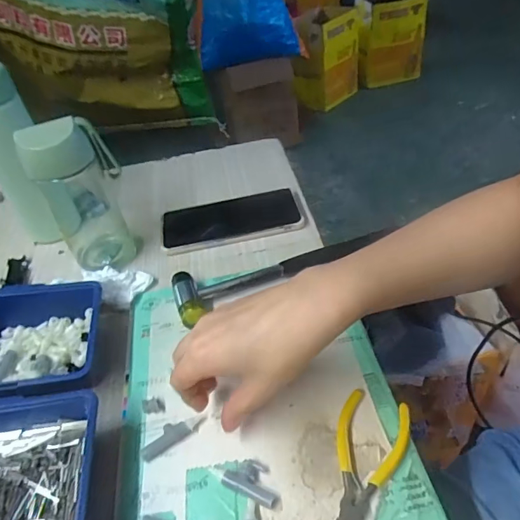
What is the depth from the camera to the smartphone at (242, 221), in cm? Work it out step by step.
Edge pixels: (161, 235), (303, 207)
Real span across the line of sight ≈ 16.9 cm
Span in pixels = sqrt((303 - 161)^2 + (235 - 207)^2) = 145 px
Focal length ≈ 430 px
Distance from the camera = focal length * real span / span in pixels = 430 * 16.9 / 145 = 50.1 cm
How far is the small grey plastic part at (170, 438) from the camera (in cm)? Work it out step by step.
Edge pixels: (141, 457), (206, 414)
Real span across the line of sight ≈ 5.8 cm
Span in pixels = sqrt((206 - 141)^2 + (457 - 414)^2) = 78 px
Distance from the camera = focal length * real span / span in pixels = 430 * 5.8 / 78 = 32.0 cm
